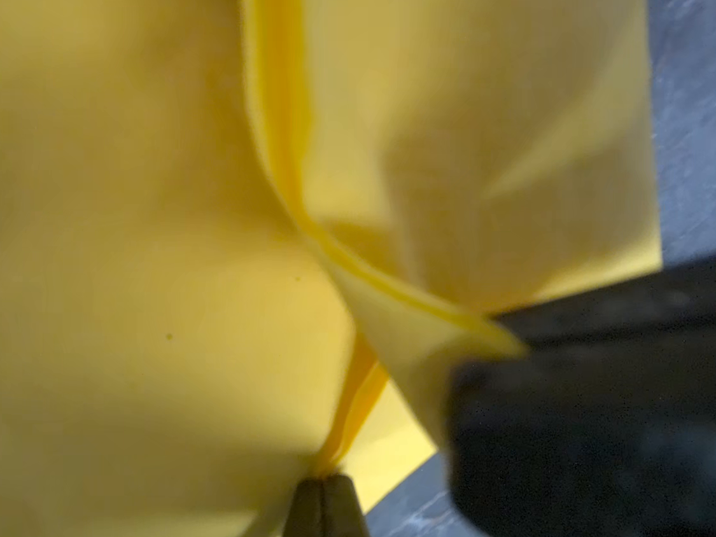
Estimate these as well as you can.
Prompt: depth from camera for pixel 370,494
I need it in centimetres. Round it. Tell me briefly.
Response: Maybe 10 cm.

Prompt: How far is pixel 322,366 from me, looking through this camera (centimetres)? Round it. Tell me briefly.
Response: 8 cm from the camera.

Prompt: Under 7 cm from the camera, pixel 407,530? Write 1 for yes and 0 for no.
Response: 0

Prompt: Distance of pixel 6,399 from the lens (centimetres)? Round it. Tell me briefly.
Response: 6 cm or so.

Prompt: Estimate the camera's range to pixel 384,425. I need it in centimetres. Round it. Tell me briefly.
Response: Approximately 10 cm.

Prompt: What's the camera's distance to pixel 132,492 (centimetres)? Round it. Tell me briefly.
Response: Depth: 7 cm.

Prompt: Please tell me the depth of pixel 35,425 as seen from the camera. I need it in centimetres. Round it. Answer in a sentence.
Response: It's about 6 cm away.

